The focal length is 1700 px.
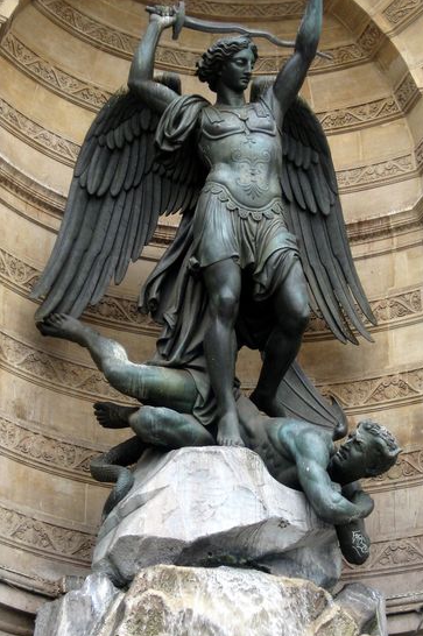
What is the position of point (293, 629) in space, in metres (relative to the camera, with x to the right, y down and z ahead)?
(0.40, 1.54, 8.40)

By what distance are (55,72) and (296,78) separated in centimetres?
218

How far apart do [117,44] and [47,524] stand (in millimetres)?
3592

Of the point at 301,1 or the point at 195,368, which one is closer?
the point at 195,368

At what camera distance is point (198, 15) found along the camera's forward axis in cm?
1215

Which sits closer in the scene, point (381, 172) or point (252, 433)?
point (252, 433)

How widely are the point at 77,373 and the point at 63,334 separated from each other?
1.91 feet

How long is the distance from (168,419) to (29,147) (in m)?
2.84

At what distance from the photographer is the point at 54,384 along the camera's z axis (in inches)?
422

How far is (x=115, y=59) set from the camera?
1195cm

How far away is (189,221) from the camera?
401 inches

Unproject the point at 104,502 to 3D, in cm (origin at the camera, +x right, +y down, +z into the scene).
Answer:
(-67, 115, 1057)

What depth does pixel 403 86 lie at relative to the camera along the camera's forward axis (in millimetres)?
11675

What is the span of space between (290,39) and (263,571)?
468cm

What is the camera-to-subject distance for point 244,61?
33.3ft

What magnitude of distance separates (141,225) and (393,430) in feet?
6.79

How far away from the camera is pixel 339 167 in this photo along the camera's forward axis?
1188 centimetres

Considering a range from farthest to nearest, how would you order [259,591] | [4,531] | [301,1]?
[301,1] → [4,531] → [259,591]

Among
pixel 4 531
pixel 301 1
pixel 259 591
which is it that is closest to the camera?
pixel 259 591

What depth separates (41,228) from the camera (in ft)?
36.4

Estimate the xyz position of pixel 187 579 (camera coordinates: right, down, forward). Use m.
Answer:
(-0.12, 1.29, 8.39)

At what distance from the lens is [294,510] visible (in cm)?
900
